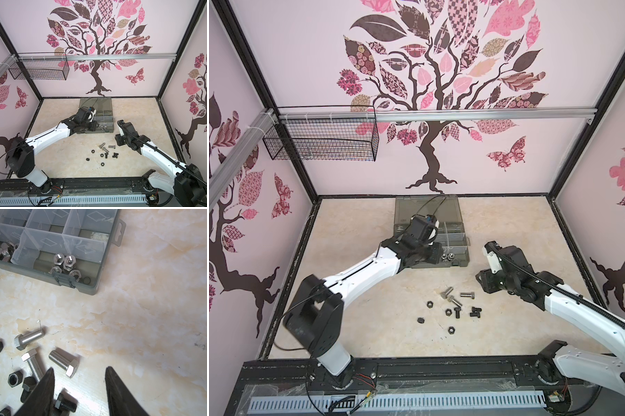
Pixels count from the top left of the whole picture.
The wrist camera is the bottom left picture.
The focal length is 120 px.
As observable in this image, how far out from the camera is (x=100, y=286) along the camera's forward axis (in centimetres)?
21.8

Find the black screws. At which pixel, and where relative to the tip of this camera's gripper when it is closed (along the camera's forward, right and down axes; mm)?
[65,403], offset (81, -38, 84)

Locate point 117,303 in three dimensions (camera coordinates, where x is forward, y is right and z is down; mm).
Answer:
(214, 22, -15)

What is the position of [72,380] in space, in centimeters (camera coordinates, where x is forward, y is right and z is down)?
(19.2, -5.3, 10.6)

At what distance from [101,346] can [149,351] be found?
0.07 m

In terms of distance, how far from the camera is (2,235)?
206mm

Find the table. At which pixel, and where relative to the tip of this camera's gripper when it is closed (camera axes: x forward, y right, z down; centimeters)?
(169, 334), offset (11.3, 12.0, -1.5)

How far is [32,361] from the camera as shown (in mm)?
179

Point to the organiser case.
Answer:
(26, 270)

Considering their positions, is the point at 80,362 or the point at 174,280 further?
the point at 174,280

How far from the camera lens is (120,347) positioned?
0.663ft

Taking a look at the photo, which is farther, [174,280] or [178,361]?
[174,280]

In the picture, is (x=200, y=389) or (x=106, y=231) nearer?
(x=200, y=389)

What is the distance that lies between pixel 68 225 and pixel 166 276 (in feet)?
0.60

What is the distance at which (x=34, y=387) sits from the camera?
0.18 meters

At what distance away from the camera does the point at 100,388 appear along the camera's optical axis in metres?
0.19

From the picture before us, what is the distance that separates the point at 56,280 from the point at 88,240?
77 millimetres

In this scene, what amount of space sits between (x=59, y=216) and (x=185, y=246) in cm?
24.1

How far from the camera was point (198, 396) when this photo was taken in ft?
0.64

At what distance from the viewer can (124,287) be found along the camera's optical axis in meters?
0.22
